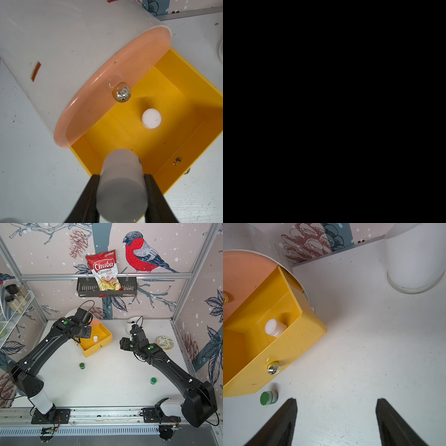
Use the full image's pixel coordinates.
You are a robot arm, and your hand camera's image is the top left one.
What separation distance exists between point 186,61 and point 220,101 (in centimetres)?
7.7

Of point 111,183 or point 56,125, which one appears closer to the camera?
point 111,183

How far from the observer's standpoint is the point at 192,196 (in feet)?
0.968

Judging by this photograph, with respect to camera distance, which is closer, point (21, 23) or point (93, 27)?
point (93, 27)

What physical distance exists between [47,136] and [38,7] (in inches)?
12.78

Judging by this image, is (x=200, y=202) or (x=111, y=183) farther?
(x=200, y=202)

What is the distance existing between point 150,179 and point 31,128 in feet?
1.377

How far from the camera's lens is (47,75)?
0.426 feet

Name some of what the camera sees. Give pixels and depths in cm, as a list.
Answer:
- white-lidded paint can (122, 195): 7.2 cm
- chest (53, 48): 12.8 cm

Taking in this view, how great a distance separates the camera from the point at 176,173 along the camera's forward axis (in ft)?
0.565

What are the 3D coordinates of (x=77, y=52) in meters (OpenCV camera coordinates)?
(-0.031, -0.051, 0.119)

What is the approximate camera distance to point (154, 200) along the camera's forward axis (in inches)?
2.67

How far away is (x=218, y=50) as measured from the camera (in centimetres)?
33.5

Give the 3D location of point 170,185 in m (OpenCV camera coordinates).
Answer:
(0.079, 0.092, 0.160)

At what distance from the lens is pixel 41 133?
1.308ft

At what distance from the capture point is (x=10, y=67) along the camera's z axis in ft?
0.540

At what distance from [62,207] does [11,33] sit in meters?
0.380

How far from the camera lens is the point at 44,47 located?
5.19 inches
